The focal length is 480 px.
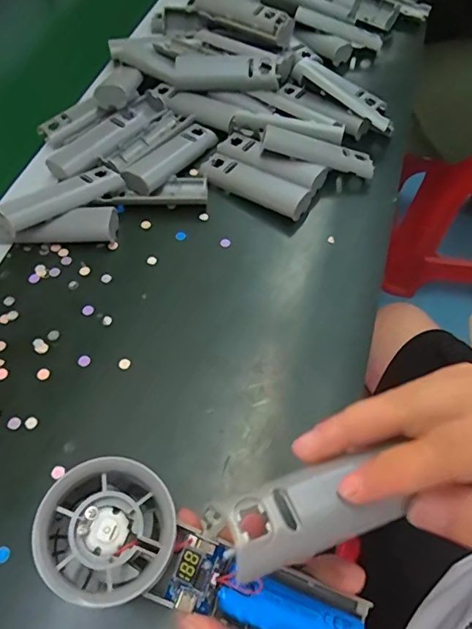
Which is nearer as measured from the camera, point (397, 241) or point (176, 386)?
point (176, 386)

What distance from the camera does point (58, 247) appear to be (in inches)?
15.78

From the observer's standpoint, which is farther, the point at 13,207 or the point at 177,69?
the point at 177,69

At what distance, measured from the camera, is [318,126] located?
44.7 cm

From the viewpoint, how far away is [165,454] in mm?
312

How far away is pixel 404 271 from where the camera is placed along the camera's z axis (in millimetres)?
1292

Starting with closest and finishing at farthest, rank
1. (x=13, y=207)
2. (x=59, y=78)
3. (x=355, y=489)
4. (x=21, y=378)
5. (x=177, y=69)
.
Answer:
(x=355, y=489), (x=21, y=378), (x=13, y=207), (x=177, y=69), (x=59, y=78)

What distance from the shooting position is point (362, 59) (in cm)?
58.4

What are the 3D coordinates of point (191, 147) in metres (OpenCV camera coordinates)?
(-0.043, -0.160, 0.459)

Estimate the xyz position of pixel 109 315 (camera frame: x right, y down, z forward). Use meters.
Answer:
(-0.096, 0.001, 0.365)

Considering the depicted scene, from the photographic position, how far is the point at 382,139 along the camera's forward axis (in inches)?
19.03

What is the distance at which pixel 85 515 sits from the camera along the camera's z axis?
0.673ft

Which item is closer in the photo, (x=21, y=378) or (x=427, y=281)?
(x=21, y=378)

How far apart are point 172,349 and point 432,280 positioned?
1.098 metres

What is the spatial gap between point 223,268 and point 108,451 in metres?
0.168

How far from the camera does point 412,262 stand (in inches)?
49.79

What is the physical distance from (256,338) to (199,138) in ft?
0.732

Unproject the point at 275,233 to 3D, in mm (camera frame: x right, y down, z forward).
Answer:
(34, -71, 415)

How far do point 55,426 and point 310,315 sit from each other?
197 mm

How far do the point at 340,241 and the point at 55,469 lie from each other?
10.98 inches

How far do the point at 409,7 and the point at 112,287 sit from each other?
543 mm

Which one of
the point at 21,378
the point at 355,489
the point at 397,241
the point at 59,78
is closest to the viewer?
the point at 355,489

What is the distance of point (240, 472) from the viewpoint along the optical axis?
30.2 cm
